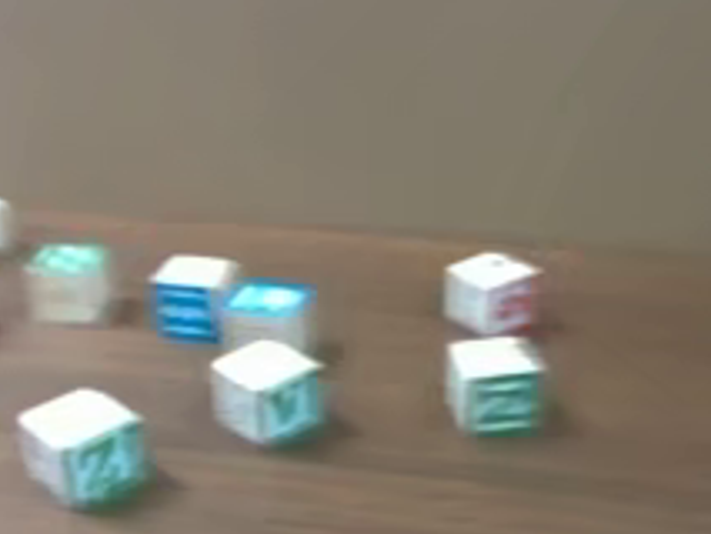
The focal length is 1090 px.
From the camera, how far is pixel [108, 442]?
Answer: Seen from the camera, pixel [108, 442] lies at a depth of 42cm.
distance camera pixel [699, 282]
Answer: Seen from the camera, pixel [699, 282] lies at a depth of 58cm.
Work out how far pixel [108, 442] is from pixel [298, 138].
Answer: The distance of pixel [108, 442] from pixel [298, 138] is about 27cm.
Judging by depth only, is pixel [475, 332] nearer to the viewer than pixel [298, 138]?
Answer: Yes
